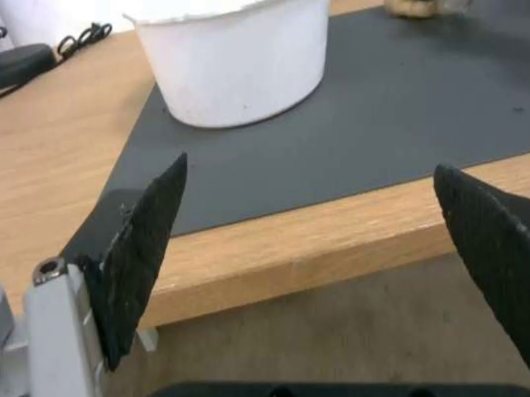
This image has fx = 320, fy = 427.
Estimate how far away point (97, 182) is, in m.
0.288
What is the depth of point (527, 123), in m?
0.259
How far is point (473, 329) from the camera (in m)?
1.016
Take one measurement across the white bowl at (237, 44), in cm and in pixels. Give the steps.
True size ≈ 17.6 cm
Edge pixels: (150, 64), (327, 24)
Size in the image = √((327 - 150)² + (64 - 24)²) = 181 px
